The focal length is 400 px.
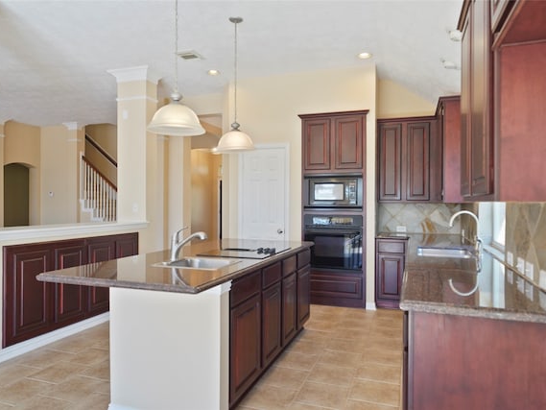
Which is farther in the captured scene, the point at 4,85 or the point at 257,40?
the point at 4,85

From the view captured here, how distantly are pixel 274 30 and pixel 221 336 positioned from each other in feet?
10.6

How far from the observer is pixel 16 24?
13.4 ft

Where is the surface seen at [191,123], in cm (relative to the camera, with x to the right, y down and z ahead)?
(-64, -64, 313)

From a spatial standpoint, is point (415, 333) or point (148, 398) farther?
point (148, 398)

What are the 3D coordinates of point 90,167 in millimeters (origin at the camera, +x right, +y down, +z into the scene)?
(-3935, -807, 8592)

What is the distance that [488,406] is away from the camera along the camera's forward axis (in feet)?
5.47

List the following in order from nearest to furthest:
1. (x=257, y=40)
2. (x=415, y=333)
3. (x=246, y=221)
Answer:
(x=415, y=333)
(x=257, y=40)
(x=246, y=221)

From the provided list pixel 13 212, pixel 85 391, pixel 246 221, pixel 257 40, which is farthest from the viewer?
pixel 13 212

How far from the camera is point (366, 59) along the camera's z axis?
4979 mm

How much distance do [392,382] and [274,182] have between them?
10.5ft

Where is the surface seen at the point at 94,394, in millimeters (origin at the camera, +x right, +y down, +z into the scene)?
(-1267, 1341, 2825)

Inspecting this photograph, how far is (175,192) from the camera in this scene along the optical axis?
681 cm

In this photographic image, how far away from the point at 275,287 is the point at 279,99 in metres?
3.23

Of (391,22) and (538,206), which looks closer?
(538,206)

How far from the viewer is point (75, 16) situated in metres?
3.92

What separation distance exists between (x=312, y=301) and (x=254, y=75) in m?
3.22

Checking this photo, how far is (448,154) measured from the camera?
4.13 m

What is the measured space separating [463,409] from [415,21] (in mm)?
3214

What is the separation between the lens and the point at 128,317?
8.04ft

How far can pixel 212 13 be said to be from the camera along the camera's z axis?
12.6 feet

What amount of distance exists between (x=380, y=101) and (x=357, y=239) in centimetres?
210

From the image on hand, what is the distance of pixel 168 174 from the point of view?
691 centimetres
